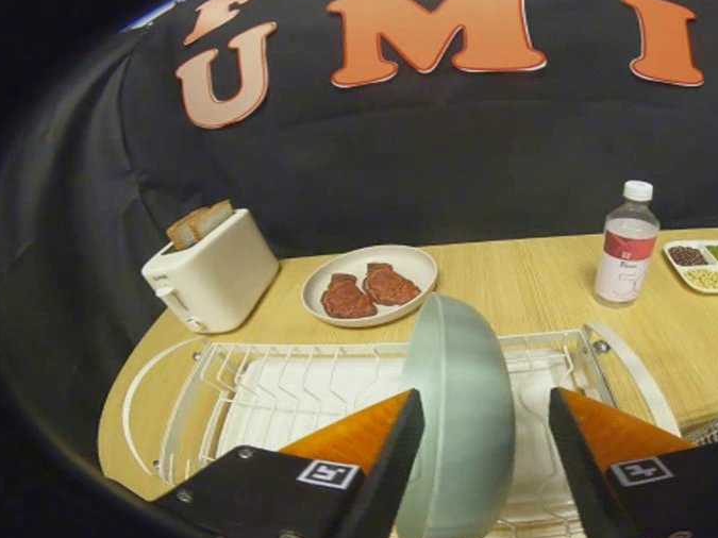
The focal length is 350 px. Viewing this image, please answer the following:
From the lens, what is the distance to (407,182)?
1.977ft

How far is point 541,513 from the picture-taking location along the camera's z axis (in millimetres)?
175

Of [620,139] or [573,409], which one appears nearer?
[573,409]

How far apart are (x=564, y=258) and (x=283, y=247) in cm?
58.5

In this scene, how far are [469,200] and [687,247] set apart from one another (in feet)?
1.27

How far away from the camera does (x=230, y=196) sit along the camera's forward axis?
75.2 cm

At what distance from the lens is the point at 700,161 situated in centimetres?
36.6

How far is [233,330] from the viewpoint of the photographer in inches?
20.92

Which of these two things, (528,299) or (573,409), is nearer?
(573,409)

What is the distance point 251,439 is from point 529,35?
727mm

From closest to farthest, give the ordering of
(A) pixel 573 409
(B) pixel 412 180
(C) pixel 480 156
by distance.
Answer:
1. (A) pixel 573 409
2. (C) pixel 480 156
3. (B) pixel 412 180

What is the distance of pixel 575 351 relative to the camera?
269mm

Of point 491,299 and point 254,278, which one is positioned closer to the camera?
point 491,299

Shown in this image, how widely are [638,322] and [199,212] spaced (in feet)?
2.18

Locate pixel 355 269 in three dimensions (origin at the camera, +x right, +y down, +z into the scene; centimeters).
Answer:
(-0.6, 0.1, 56.4)

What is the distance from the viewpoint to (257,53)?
53.3 centimetres

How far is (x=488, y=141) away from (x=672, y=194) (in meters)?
0.37

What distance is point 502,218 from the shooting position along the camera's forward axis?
582 mm

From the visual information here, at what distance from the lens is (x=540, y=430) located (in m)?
0.24

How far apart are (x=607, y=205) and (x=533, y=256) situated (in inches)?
7.94

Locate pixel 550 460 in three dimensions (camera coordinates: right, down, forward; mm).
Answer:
(141, 184, 212)

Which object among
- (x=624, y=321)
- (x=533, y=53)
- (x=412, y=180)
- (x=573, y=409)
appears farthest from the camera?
(x=412, y=180)

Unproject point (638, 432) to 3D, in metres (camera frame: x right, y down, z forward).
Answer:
(0.083, 0.062, 0.072)
